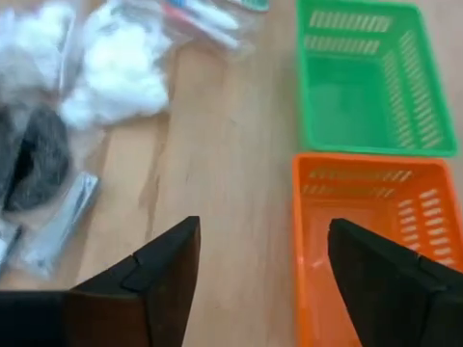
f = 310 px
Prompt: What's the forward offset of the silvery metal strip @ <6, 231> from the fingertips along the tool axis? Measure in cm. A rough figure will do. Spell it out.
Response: ten centimetres

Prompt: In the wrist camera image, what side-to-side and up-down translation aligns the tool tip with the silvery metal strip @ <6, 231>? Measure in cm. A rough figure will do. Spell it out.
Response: eighteen centimetres left, then six centimetres down

